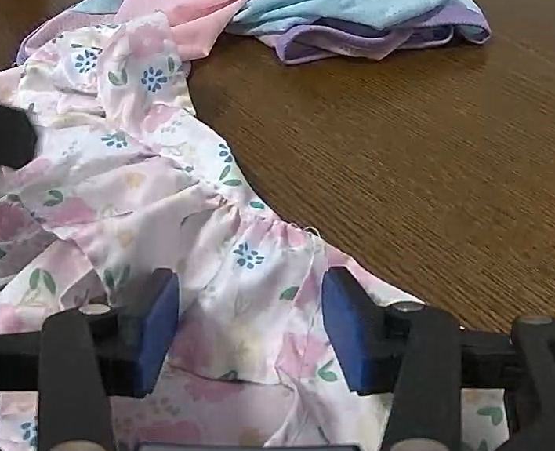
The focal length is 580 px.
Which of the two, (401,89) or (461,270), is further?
(401,89)

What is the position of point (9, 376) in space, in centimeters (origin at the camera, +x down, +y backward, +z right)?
(2.4, -8.2, -4.1)

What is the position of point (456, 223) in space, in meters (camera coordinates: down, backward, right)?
(0.000, -0.199, 0.063)

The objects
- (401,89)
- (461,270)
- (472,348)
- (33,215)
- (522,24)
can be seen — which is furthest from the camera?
(522,24)

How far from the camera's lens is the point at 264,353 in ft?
0.486

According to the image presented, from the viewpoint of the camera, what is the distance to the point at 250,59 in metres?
0.289

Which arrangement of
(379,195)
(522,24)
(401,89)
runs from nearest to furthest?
(379,195) < (401,89) < (522,24)

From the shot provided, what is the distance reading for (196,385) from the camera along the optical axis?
14.0cm

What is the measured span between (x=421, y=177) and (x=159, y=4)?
0.593 feet

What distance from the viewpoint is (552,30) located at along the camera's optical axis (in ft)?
0.996

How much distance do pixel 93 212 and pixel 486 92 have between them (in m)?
0.190

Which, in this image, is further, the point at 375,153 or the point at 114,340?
the point at 375,153

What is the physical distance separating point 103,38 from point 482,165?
162mm

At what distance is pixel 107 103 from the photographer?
8.27 inches

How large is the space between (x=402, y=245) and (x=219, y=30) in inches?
6.27

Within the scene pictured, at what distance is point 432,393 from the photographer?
74 millimetres

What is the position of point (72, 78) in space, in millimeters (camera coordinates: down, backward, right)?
(-57, -219, -82)

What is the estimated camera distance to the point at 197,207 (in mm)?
162

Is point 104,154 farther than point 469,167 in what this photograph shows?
No

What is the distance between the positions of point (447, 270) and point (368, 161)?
6.1 centimetres

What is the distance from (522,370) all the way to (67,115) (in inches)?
6.01

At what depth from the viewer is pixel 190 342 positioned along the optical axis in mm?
141

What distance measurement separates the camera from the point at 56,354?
7.9cm
